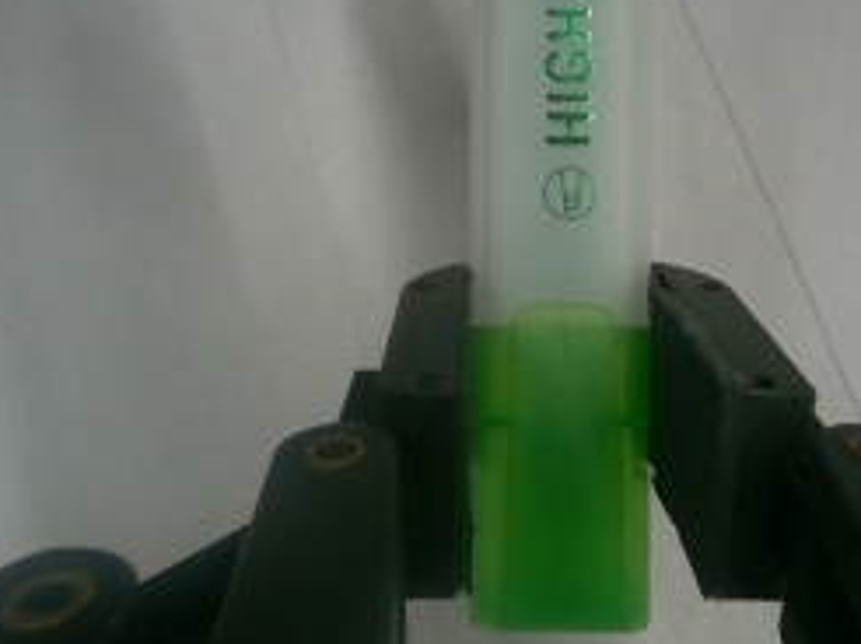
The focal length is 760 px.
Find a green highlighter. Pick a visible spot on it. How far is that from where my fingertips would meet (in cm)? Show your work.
Where the fingertips would meet: at (552, 330), depth: about 11.2 cm
Green highlighter: at (558, 355), depth: about 8.2 cm
Ahead = object depth - fingertip depth = 8.2 - 11.2 = -3.0 cm
Right of the fingertips: about -0.2 cm
Down from the fingertips: about 0.1 cm
Straight-line distance = sqrt(ahead^2 + right^2 + down^2) = sqrt((-3.0)^2 + (-0.2)^2 + 0.1^2) = 3.0 cm
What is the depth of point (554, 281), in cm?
8.4
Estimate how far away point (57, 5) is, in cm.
17.9
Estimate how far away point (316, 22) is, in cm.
17.7
